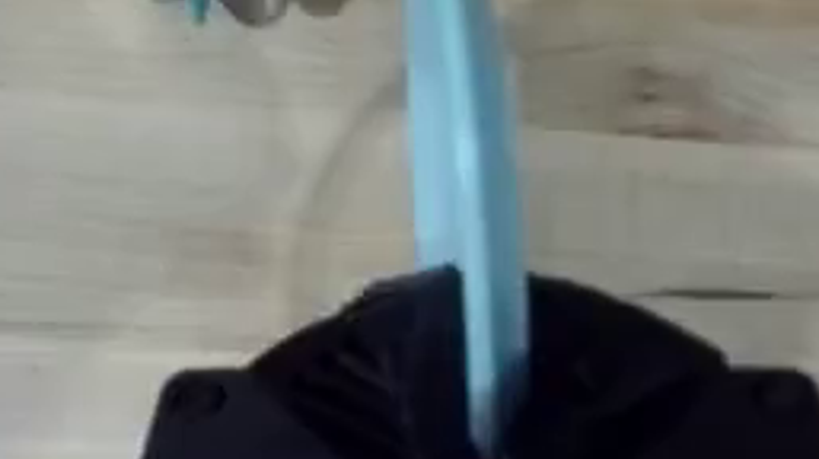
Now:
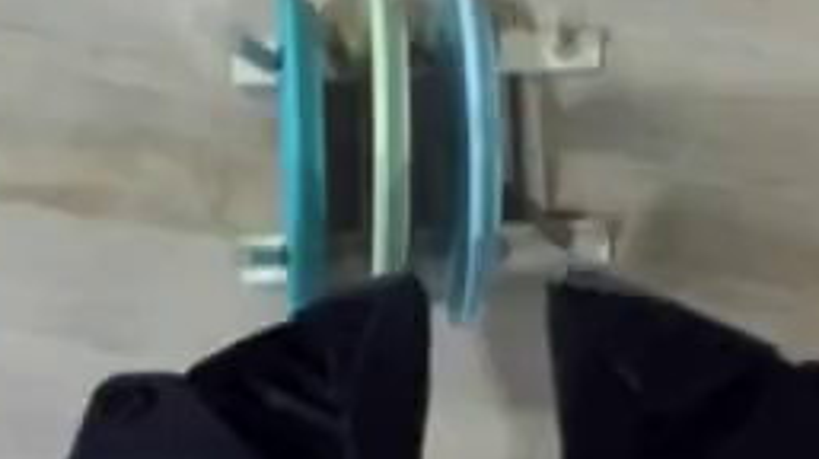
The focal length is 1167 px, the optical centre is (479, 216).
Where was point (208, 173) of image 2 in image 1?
out of view
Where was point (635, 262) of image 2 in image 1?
out of view
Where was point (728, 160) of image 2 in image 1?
out of view
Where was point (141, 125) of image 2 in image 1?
out of view
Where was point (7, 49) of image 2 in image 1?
out of view
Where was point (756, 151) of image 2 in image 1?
out of view
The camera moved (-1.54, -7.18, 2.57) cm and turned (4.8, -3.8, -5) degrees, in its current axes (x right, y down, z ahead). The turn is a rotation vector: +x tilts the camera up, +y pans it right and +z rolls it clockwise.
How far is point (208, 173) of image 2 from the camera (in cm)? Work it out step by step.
Match in image 1: out of view, so can't triangulate
Depth ≈ 41.1 cm
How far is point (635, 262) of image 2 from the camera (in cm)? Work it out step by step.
Match in image 1: out of view, so can't triangulate
Depth ≈ 41.0 cm
